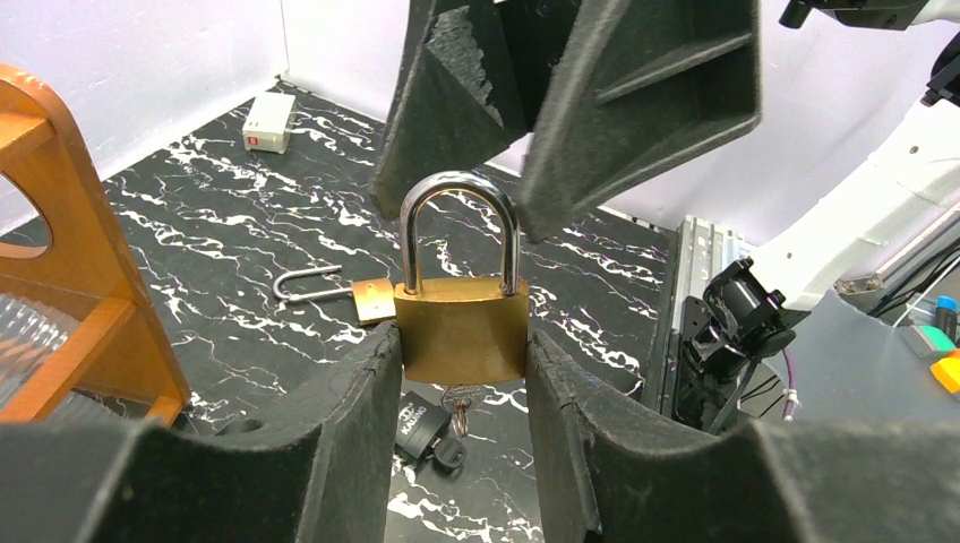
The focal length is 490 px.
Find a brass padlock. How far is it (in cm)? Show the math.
Position in the image: (461, 313)
Opposite edges: (461, 172), (461, 384)
Size in the image = 384 − 172 = 212 px
Actual size ≈ 5.8 cm
Distance from the camera = focal length × actual size ÷ size in the image = 490 × 5.8 ÷ 212 = 13.4 cm
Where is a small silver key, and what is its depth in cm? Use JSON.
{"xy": [461, 398], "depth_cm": 16.0}
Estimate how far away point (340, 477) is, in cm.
6.9
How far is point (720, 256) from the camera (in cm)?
73.9
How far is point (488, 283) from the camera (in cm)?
13.9
